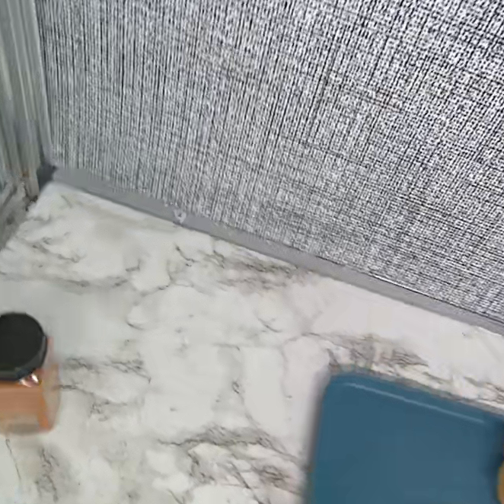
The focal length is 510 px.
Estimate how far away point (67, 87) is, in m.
0.522
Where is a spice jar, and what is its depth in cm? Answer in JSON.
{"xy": [17, 382], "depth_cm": 33.4}
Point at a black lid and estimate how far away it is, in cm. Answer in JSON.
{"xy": [11, 335], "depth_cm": 33.4}
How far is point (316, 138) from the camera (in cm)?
50.6
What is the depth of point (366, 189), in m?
0.530
